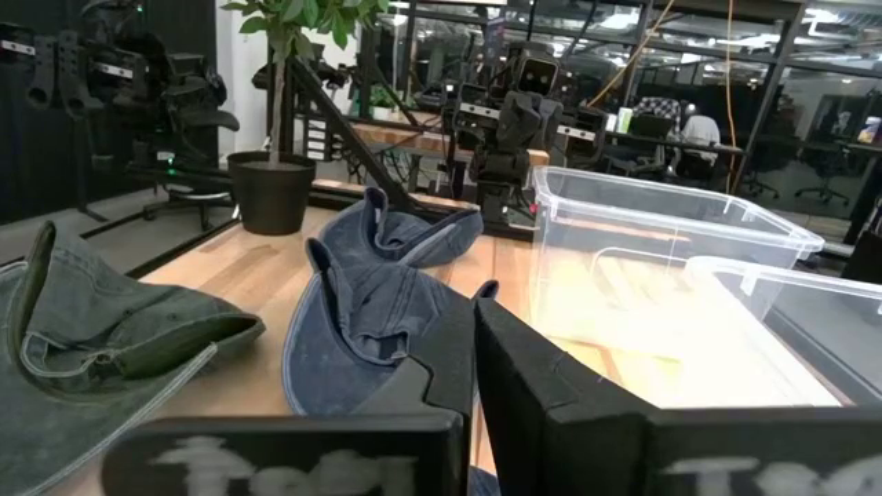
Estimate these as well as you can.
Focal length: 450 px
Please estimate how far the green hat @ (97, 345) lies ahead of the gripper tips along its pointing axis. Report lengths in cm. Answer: 19.6 cm
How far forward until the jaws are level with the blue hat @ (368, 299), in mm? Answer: 331 mm
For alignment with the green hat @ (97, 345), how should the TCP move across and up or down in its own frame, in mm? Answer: left by 273 mm / down by 135 mm
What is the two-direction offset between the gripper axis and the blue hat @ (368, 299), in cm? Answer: left by 8.6 cm / down by 16.4 cm
